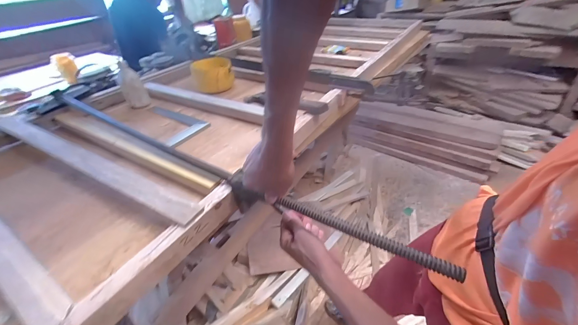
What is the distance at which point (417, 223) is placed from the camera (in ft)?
5.70

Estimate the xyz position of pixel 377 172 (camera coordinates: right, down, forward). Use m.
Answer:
(0.764, 0.086, 2.149)

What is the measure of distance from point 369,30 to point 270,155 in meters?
1.63

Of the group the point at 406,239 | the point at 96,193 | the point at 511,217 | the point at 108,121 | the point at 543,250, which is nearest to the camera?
the point at 543,250

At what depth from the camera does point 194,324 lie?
1.25 metres

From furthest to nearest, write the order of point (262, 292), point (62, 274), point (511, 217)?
point (262, 292), point (62, 274), point (511, 217)

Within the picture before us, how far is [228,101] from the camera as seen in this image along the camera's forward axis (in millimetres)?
803

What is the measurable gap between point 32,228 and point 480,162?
2496 millimetres

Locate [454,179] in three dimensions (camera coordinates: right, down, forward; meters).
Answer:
(1.364, 0.140, 2.043)

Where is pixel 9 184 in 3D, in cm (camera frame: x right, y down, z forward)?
(-68.9, 5.3, 61.1)

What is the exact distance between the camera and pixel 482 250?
38.8 cm

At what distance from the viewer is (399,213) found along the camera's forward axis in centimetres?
181.5

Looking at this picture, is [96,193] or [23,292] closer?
[23,292]

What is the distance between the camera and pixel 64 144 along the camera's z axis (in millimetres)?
616

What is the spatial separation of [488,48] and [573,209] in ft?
8.73

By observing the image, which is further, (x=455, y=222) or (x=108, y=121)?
(x=108, y=121)

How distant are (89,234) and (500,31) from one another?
2991mm

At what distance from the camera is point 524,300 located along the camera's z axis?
0.26 meters

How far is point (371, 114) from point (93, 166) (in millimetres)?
2100

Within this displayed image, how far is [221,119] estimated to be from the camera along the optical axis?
806mm

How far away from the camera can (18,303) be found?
32.5 cm

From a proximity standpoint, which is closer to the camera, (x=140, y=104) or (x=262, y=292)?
(x=140, y=104)

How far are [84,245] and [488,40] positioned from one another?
2871 millimetres
